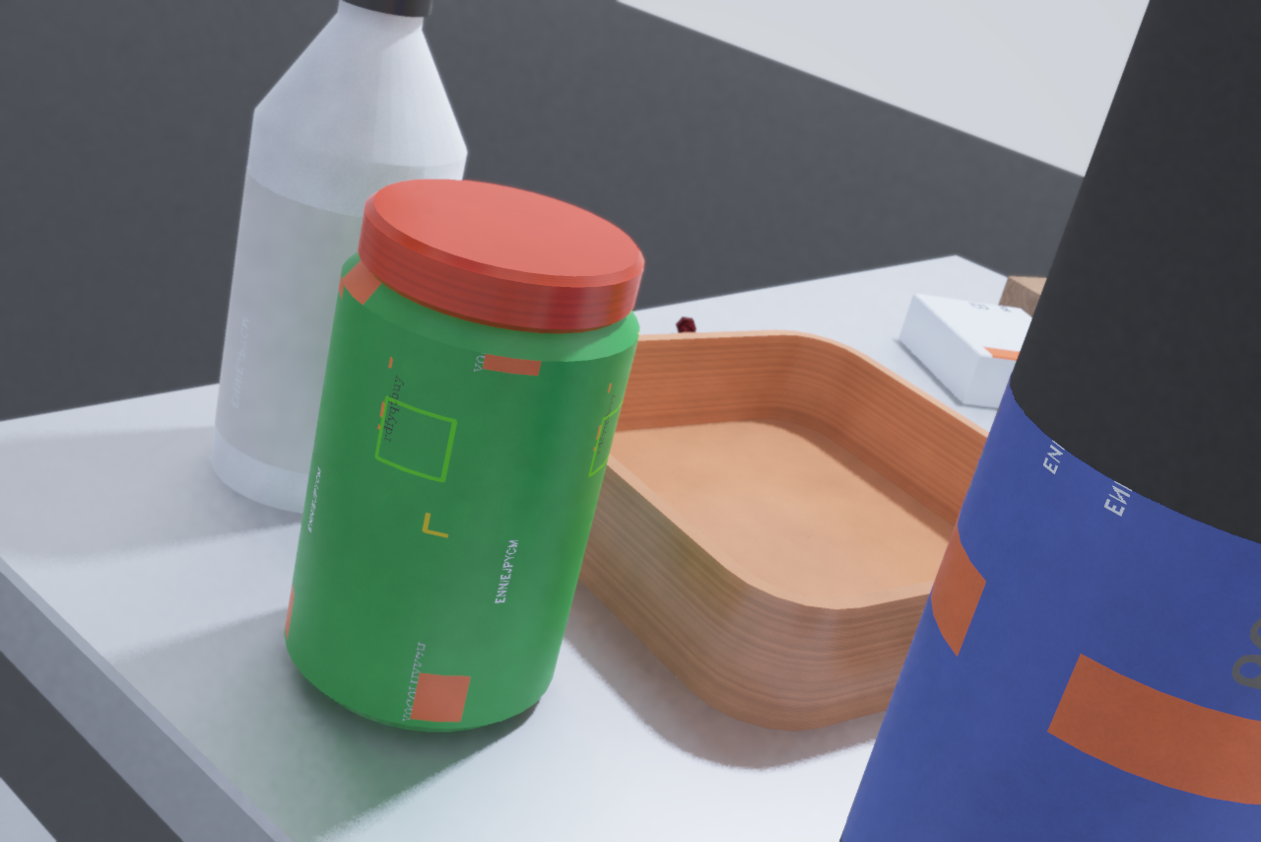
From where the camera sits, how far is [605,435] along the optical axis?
0.376 m

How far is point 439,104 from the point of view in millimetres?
453

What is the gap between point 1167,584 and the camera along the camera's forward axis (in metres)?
0.248

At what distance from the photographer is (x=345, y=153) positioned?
0.433 m

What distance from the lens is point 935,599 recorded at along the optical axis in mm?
299

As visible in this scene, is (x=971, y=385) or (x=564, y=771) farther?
(x=971, y=385)

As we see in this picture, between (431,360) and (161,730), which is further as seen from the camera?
(161,730)

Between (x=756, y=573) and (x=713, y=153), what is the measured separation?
3.768 metres

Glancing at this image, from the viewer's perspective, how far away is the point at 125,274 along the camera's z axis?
2.389 metres

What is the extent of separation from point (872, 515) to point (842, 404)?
70mm

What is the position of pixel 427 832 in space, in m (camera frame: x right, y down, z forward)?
(-0.050, 0.102, 0.358)

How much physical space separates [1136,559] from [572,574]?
179mm

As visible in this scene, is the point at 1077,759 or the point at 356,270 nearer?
the point at 1077,759

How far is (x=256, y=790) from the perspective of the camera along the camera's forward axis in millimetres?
358

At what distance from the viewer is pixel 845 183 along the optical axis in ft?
13.848

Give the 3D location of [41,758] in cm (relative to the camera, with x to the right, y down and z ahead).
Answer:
(-54.1, 31.0, 132.9)

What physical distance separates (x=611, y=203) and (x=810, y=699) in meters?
3.083
